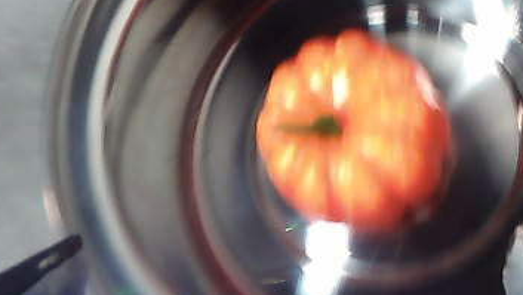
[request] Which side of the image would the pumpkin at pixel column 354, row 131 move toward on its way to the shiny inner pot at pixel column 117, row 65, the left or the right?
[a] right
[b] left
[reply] [b] left
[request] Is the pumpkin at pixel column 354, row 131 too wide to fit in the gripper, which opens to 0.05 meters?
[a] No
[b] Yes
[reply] [b] Yes
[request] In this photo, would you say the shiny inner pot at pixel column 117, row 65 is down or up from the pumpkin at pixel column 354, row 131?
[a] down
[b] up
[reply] [b] up
